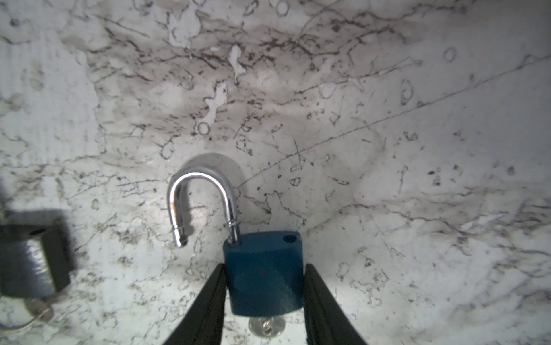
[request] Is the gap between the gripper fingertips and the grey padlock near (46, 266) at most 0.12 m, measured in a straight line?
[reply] Yes
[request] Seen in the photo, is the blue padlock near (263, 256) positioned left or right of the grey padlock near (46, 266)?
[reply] Right
